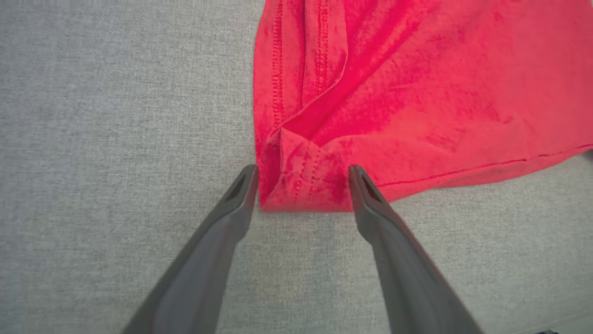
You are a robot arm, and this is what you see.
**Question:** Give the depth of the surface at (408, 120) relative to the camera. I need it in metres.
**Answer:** Estimated at 0.137 metres.

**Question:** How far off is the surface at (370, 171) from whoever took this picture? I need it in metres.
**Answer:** Roughly 0.125 metres.

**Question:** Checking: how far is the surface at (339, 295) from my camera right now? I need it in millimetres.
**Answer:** Looks like 116 millimetres.

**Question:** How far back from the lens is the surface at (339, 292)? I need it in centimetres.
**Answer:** The depth is 11.6 centimetres.

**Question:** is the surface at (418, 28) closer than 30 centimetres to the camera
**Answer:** Yep.

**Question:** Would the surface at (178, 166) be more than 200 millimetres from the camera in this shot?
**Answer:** Nope.

